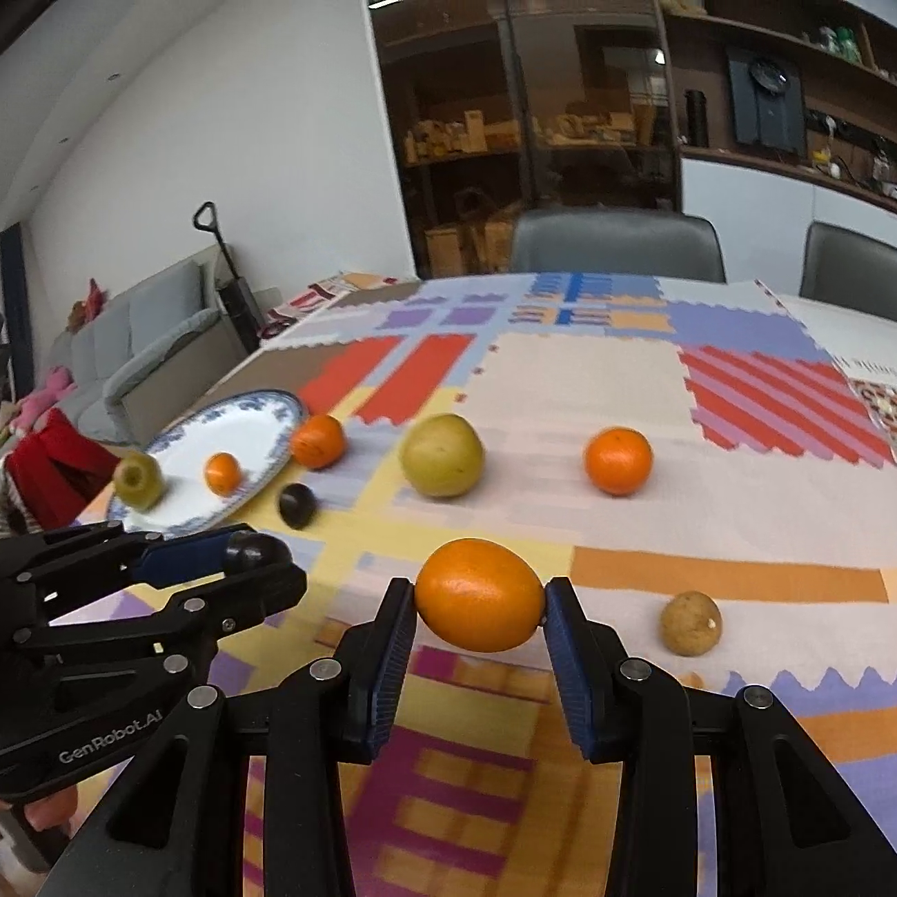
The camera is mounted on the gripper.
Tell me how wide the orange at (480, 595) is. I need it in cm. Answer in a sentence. To fit around the orange at (480, 595), the fingers should spread 3.6 cm.
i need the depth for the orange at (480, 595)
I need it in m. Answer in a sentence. Seen from the camera, the orange at (480, 595) lies at a depth of 0.103 m.
